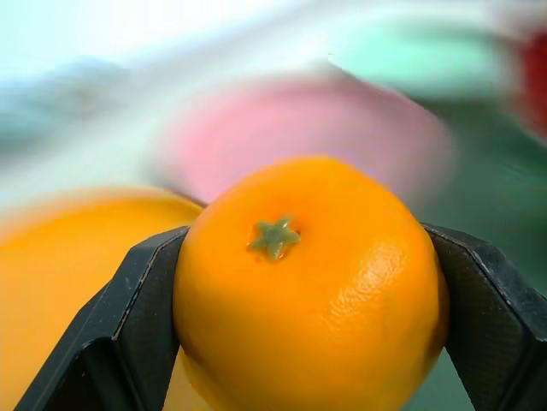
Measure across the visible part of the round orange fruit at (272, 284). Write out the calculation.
Real size: about 6.3 cm
Edge pixels: (174, 284), (444, 284)
Size in the image = 444 - 174 = 270 px
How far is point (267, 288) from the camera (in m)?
0.070
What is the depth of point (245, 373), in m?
0.069
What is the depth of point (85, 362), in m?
0.056
